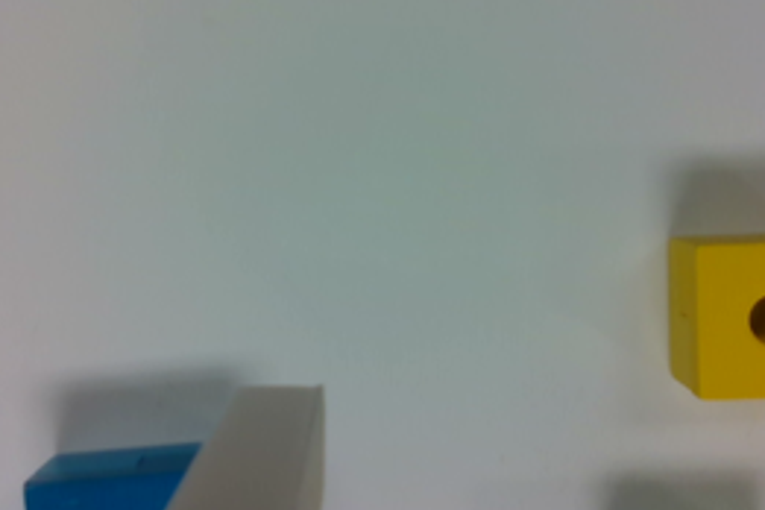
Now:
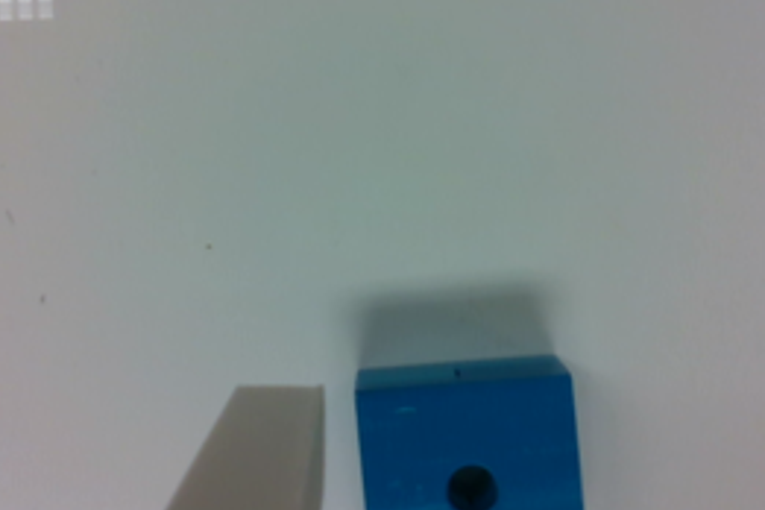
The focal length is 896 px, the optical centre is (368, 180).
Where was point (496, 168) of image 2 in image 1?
[193, 243]
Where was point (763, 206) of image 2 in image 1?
[454, 280]
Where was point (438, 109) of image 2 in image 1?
[134, 184]
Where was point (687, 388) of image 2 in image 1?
[381, 460]
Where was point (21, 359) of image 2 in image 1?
out of view
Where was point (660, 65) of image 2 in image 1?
[353, 142]
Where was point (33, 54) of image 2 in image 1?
out of view
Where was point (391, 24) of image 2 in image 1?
[86, 100]
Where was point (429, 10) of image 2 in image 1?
[124, 86]
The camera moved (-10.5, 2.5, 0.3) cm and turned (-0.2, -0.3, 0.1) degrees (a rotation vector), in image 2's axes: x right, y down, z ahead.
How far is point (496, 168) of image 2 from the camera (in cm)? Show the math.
In image 1: (193, 243)
Lens distortion: small
Corrected for the turn = (193, 243) rotated by (0.2, 0.3, -0.1) degrees = (198, 240)
Disparity in x = 198 - 496 = -298 px
Pixels from centre = 198 - 368 = -170 px
Depth = (focal length * move right - pixels from centre * move ahead) / disparity = (896 * (-10.5) - (-170) * 0.3) / (-298) = (-9408 - (-51)) / (-298) = -9357 / (-298) = 31.4 cm
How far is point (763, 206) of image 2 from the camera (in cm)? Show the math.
In image 1: (454, 280)
Lens distortion: small
Corrected for the turn = (454, 280) rotated by (0.2, 0.3, -0.1) degrees = (459, 277)
Disparity in x = 459 - 763 = -304 px
Pixels from centre = 459 - 368 = 91 px
Depth = (focal length * move right - pixels from centre * move ahead) / disparity = (896 * (-10.5) - 91 * 0.3) / (-304) = (-9408 - 27.3) / (-304) = -9435.3 / (-304) = 31.0 cm
